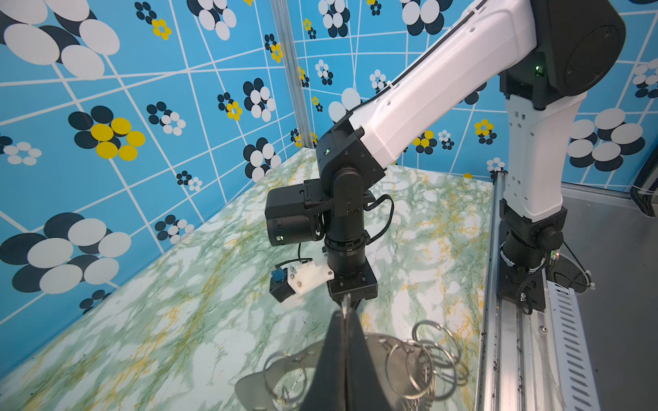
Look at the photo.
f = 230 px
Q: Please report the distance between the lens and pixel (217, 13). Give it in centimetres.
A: 61.0 cm.
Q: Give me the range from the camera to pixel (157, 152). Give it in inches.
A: Estimated at 22.0 in.
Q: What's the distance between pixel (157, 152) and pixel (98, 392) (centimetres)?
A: I'd say 43.8 cm.
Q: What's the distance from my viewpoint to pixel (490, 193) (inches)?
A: It's roughly 24.9 in from the lens.
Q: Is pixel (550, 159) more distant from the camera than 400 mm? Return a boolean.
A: False
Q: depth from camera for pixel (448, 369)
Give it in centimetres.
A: It's about 34.5 cm away.
